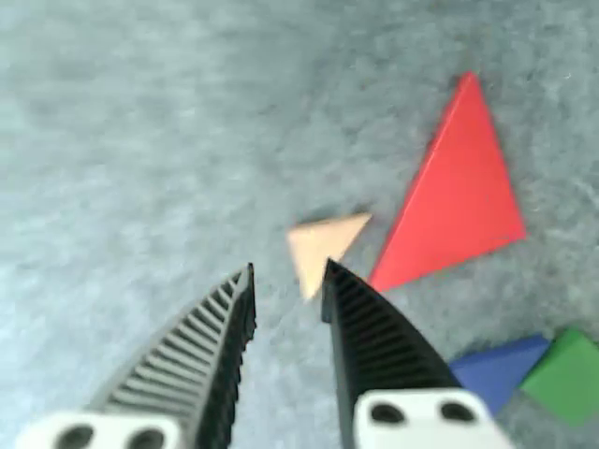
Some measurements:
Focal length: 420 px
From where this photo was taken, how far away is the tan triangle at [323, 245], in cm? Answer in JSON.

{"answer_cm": 17.1}

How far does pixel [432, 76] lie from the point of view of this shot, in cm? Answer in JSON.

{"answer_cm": 15.8}

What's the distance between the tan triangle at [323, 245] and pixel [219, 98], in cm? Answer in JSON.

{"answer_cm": 7.1}

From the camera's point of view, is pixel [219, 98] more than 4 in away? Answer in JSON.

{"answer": true}

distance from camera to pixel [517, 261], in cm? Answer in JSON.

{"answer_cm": 17.9}

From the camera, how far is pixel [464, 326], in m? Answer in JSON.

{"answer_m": 0.189}

